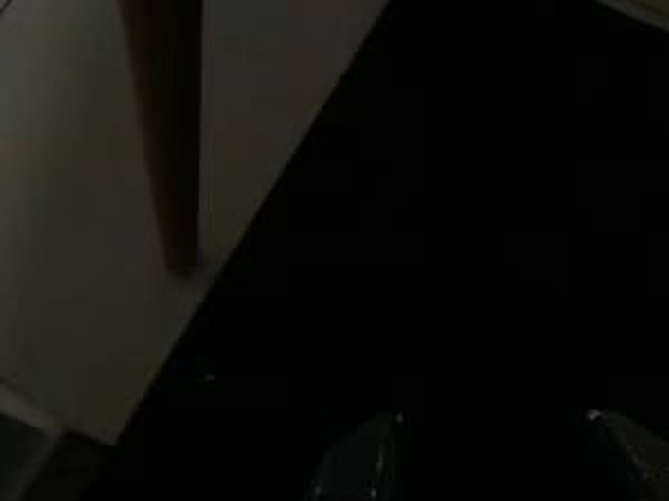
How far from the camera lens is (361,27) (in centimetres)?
83.2

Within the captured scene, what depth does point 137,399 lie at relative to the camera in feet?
2.349

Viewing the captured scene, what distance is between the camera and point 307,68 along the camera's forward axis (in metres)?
0.819

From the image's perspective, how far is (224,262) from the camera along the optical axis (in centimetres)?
75.4

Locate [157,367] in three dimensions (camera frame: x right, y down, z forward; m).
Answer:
(-0.139, 0.095, 0.724)

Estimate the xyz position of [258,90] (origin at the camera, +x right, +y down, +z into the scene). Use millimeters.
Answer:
(-64, -139, 813)

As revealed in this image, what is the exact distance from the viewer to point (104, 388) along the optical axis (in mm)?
719

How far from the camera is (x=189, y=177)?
25.10 inches

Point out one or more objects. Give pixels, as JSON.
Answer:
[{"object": "dark floor mat", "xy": [609, 204]}]

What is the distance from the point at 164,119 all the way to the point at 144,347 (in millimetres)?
238

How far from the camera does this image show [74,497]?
0.679 metres

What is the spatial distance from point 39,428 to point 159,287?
184 millimetres

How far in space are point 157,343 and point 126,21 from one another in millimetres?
305

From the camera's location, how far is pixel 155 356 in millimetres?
727
